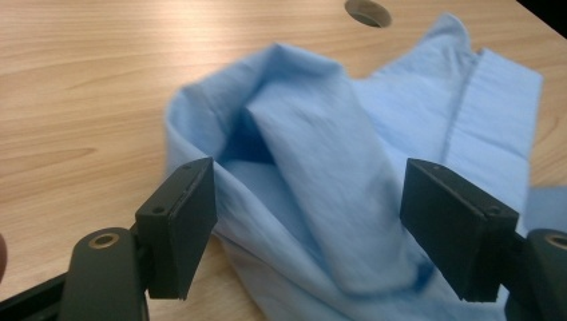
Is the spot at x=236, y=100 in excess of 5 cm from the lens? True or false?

True

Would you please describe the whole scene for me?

A crumpled piece of light blue fabric, which looks like a garment, lies on a surface with a pale wood-grain finish. Two black gripper fingers reach in from the lower left and lower right. A round, dark fitting is set into the surface near the top of the view.

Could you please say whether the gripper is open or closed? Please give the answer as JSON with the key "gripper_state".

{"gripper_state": "open"}

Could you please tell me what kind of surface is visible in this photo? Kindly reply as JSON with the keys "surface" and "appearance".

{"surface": "tabletop", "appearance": "light brown wood grain"}

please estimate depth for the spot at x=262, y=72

Close to 11.3 cm.

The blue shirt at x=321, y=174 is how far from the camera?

Maybe 9.7 cm.

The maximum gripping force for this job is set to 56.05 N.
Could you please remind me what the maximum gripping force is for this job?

The maximum gripping force for this job is 56.05 N.

